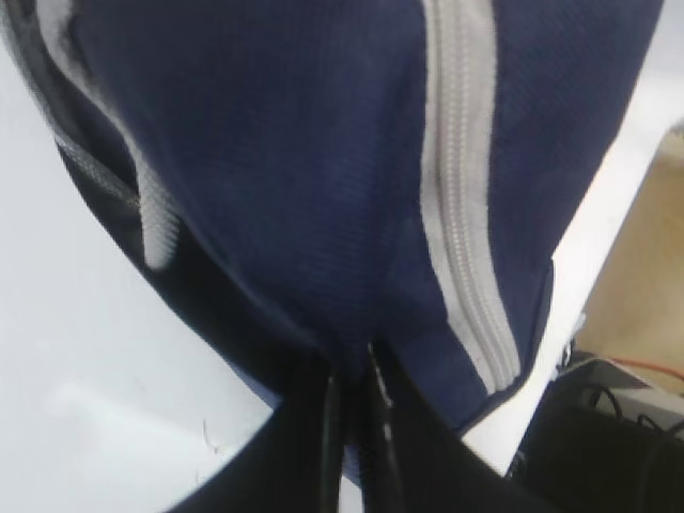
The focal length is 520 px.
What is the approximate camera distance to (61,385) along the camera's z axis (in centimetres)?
30.3

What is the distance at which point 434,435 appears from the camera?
0.079 meters

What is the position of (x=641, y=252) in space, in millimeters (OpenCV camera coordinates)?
(667, 30, 1181)

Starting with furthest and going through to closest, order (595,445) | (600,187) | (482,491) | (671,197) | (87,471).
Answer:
(671,197) → (595,445) → (600,187) → (87,471) → (482,491)

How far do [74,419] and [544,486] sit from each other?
0.722 m

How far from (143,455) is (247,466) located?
0.848 feet

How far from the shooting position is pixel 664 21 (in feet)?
1.359

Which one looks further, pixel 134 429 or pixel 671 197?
pixel 671 197

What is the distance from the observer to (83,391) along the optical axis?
30.2 cm

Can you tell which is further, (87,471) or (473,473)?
(87,471)

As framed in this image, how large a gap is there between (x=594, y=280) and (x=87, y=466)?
32.3cm

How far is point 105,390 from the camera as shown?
0.991 feet

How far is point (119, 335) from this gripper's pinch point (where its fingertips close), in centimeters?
23.5

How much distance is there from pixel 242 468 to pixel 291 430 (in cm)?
1.2

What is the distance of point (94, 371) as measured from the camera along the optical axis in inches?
12.02

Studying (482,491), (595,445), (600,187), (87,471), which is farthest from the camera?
(595,445)

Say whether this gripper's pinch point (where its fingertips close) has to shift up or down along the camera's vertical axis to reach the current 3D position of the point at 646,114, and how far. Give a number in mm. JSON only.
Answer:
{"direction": "up", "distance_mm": 121}

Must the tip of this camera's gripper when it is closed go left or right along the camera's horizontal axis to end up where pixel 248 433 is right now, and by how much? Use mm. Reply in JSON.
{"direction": "left", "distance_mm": 55}

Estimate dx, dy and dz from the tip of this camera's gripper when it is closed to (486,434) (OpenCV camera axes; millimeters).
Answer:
(82, 82, 188)

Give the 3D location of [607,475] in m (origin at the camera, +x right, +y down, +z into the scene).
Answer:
(0.355, 0.316, 0.710)

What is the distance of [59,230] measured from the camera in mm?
330

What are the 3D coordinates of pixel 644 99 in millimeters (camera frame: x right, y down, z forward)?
(221, -102, 388)

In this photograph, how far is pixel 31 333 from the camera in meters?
0.311

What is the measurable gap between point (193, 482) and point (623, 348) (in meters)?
1.071

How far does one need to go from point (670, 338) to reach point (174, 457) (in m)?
1.158

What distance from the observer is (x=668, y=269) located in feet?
3.859

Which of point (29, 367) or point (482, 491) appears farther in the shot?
point (29, 367)
